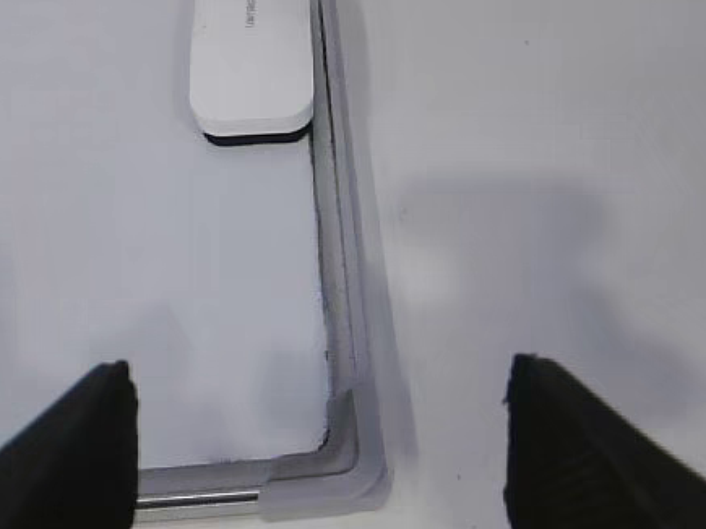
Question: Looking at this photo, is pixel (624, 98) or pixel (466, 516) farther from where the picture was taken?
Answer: pixel (624, 98)

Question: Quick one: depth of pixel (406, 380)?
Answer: around 13.0 inches

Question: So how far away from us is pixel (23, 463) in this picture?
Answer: around 3.4 inches

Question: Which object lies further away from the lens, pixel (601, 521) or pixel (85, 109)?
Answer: pixel (85, 109)

